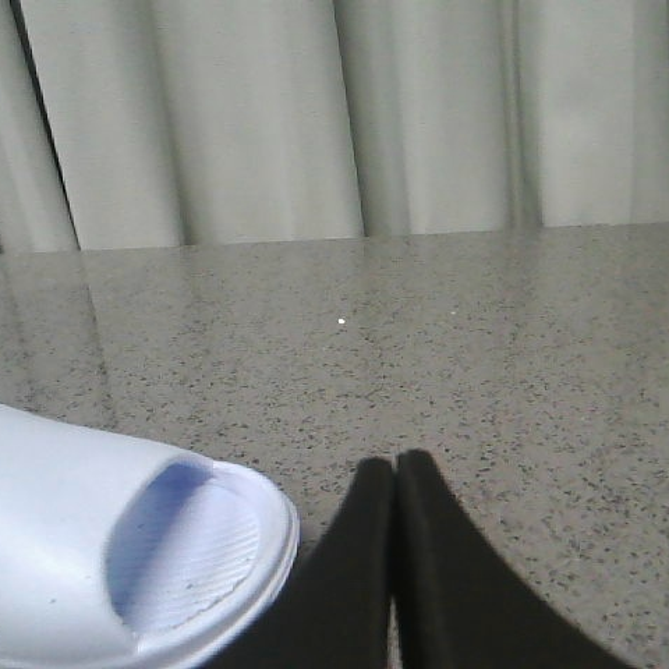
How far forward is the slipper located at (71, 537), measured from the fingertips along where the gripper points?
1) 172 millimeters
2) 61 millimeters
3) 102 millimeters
2) 61 millimeters
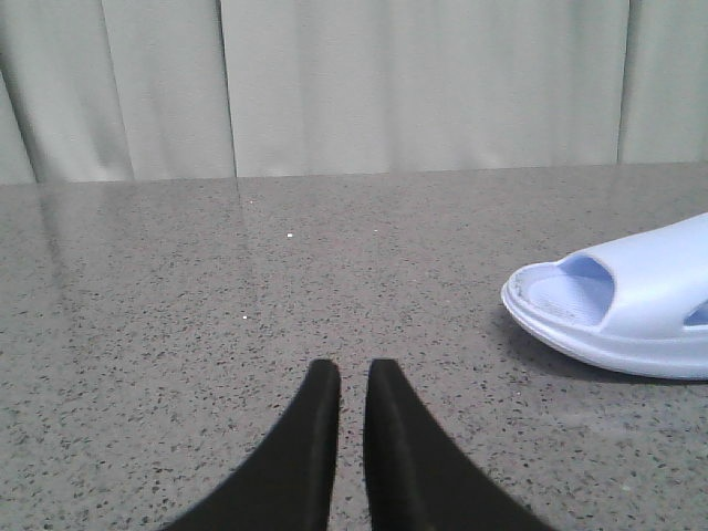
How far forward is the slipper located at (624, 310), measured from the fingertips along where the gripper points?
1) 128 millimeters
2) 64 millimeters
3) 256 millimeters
1) 128 millimeters
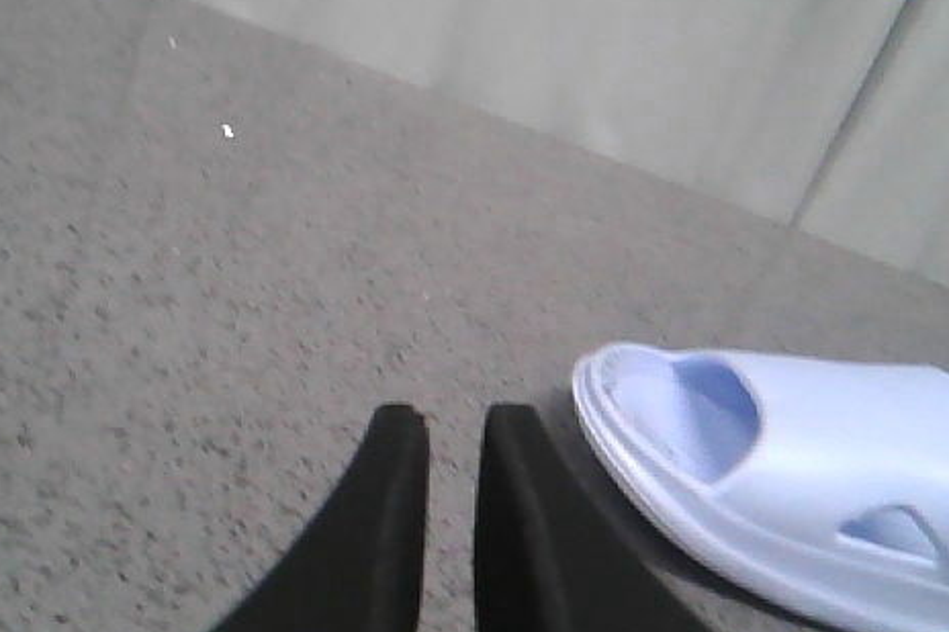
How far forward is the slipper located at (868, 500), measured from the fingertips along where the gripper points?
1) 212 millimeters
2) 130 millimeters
2) 130 millimeters
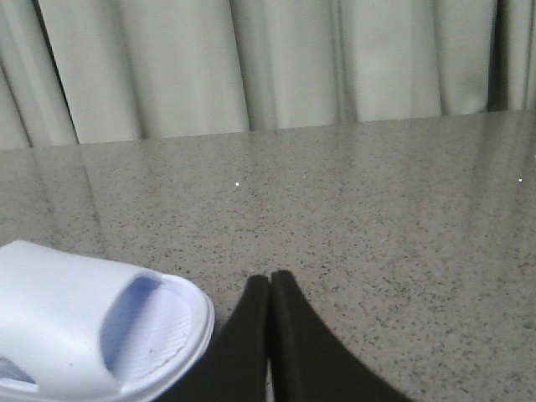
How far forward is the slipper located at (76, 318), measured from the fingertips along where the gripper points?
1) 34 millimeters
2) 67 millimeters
2) 67 millimeters
